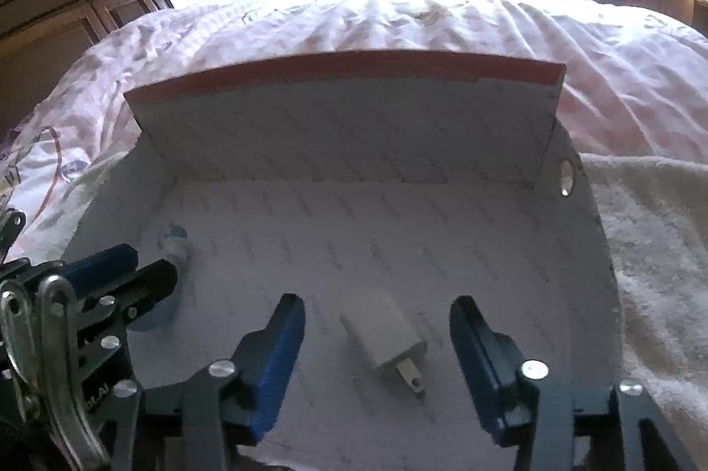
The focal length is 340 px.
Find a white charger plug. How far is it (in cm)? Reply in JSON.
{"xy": [386, 333], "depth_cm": 12.8}
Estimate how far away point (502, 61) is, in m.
0.137
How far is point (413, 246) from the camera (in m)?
0.183
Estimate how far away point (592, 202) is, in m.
0.121
